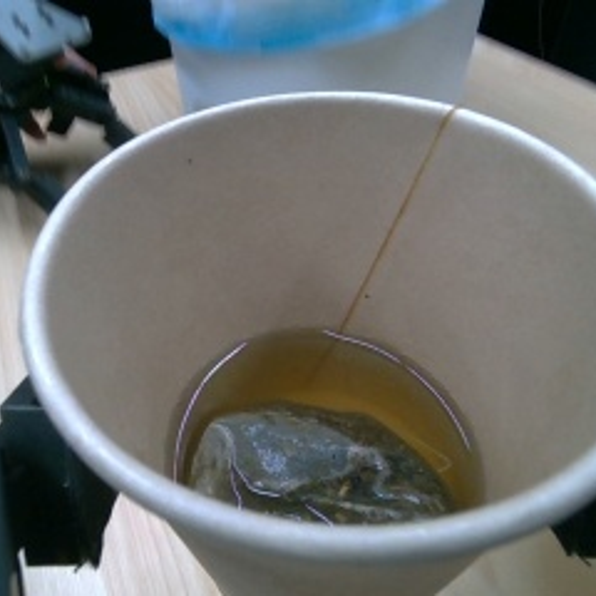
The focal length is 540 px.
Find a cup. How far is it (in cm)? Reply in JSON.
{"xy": [257, 48], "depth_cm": 27.4}
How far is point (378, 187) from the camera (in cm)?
10.9
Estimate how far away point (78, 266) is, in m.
0.078
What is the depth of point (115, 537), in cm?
22.4
